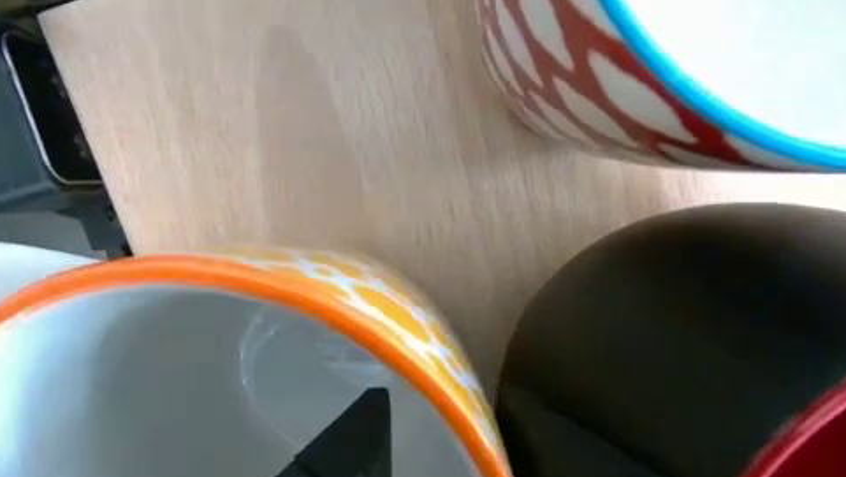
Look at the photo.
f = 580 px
You're looking through the wrist camera. How would you move to aim straight at the mug at (693, 81), in millimetres? Return JSON. Positive means right and down. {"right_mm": 21, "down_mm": -58}
